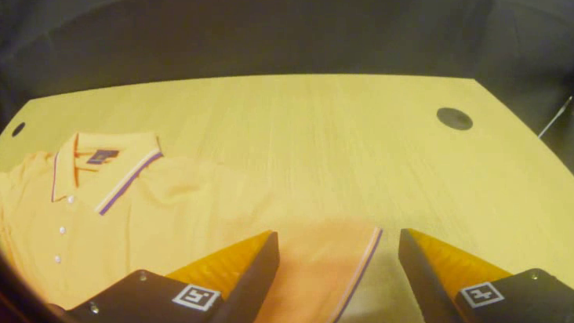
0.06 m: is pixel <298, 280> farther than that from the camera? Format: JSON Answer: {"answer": true}
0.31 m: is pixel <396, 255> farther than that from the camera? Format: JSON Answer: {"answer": false}
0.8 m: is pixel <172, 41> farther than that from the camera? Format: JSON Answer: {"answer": false}
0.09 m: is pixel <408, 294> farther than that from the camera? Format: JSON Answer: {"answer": true}
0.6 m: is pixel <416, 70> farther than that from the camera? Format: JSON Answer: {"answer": false}
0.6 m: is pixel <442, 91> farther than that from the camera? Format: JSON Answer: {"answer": false}
